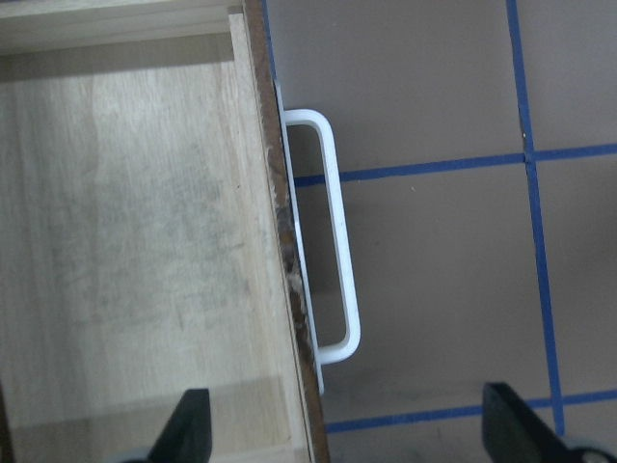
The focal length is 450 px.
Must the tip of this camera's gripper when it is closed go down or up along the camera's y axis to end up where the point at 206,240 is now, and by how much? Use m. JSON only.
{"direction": "up", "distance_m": 0.053}

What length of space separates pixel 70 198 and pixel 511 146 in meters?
0.383

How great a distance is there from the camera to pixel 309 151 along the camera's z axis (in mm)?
432

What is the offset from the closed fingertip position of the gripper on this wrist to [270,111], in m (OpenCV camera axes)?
(-0.035, -0.127, 0.096)

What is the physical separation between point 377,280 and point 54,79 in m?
0.313

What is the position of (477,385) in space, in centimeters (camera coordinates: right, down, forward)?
(16.4, 14.8, 43.6)

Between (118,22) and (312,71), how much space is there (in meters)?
0.193

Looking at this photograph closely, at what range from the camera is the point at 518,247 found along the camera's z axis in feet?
1.417

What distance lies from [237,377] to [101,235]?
0.453 ft

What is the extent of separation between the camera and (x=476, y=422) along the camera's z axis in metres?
0.437

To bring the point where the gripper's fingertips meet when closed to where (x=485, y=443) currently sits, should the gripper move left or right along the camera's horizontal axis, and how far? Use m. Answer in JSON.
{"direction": "right", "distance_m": 0.045}

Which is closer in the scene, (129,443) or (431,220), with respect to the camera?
(129,443)

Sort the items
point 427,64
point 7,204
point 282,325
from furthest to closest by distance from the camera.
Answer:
point 427,64 → point 7,204 → point 282,325

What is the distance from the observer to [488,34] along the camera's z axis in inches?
16.82

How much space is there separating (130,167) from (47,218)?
67 mm

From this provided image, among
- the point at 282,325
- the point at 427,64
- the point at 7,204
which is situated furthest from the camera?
the point at 427,64

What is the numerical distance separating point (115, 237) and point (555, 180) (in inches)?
15.51

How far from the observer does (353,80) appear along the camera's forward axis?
43.0cm

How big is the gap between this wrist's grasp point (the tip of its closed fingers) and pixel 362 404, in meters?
0.301

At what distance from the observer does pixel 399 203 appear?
43.3 cm

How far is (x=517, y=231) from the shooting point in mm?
432

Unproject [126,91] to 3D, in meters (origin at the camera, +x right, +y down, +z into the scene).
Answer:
(-0.128, -0.099, 0.312)

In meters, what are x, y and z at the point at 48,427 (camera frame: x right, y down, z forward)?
(-0.183, 0.136, 0.312)

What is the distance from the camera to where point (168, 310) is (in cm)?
31.6

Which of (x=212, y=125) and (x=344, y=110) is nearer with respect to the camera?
(x=212, y=125)

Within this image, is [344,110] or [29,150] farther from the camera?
[344,110]

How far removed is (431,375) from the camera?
0.436 metres
